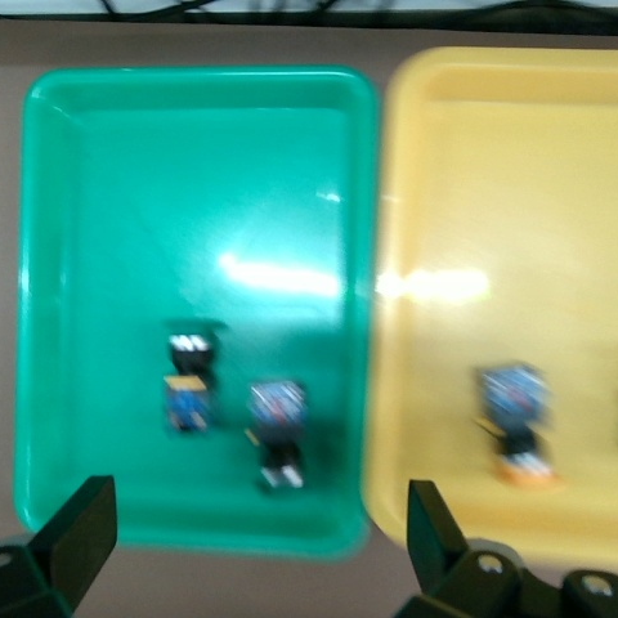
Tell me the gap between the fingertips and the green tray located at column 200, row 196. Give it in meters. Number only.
0.260
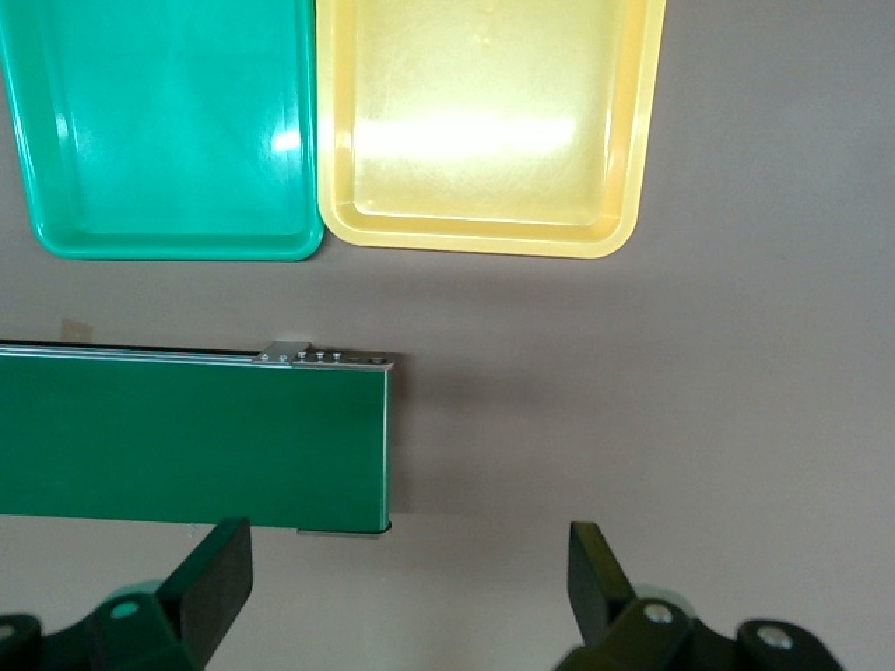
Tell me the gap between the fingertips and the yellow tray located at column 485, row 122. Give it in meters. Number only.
0.380
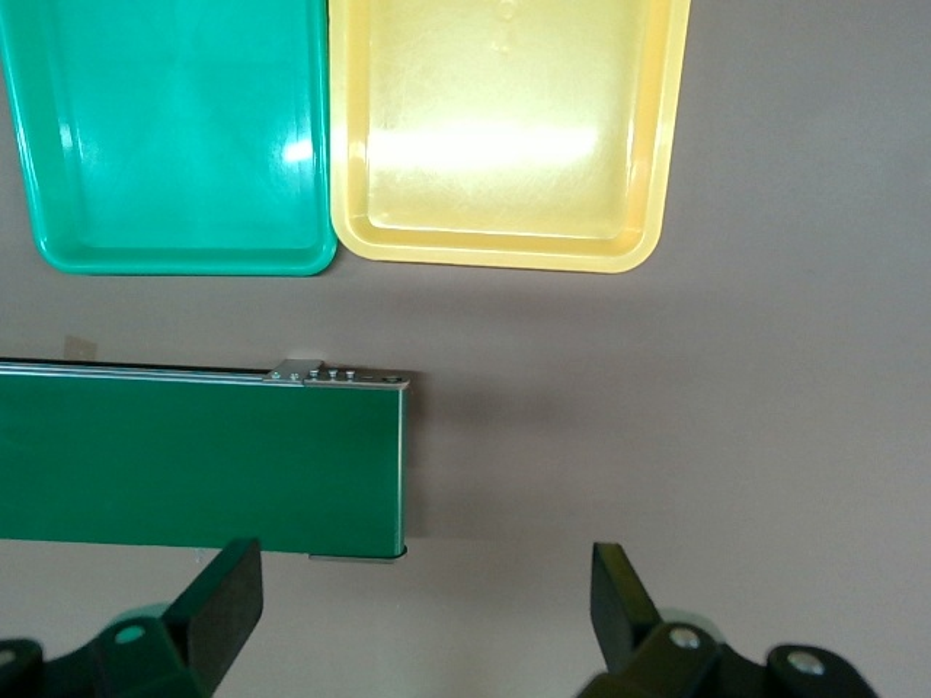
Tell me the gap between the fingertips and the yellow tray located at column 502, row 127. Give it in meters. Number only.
0.382
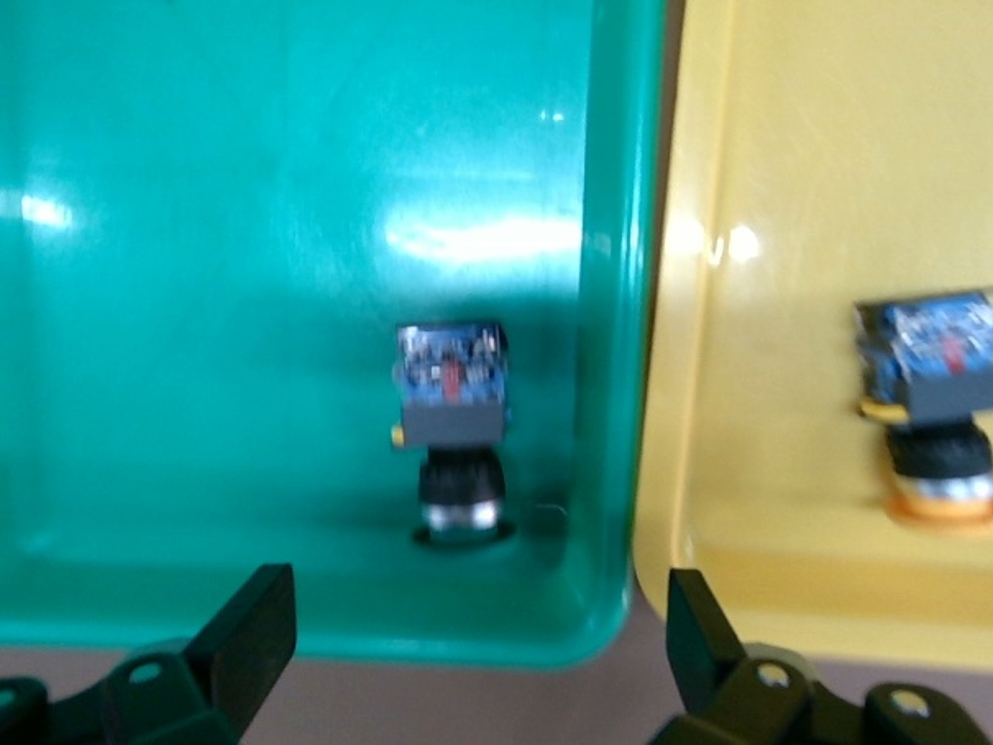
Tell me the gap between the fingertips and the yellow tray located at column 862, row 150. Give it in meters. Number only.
0.190
